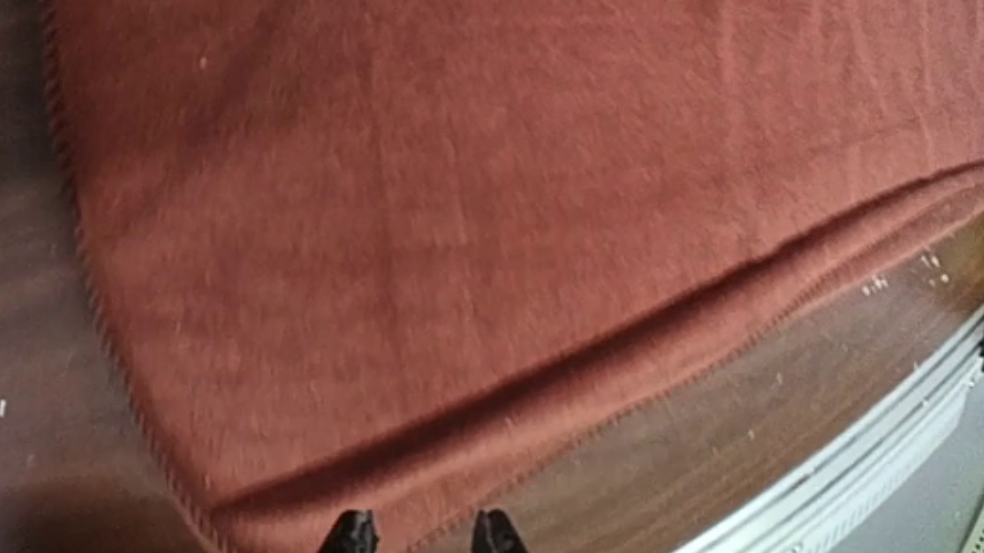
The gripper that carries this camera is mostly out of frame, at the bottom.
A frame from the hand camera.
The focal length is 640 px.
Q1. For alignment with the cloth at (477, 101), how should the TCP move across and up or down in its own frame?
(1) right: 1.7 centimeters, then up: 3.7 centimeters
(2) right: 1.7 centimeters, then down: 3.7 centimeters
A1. 1

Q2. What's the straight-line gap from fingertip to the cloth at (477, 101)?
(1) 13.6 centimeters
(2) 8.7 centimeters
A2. 1

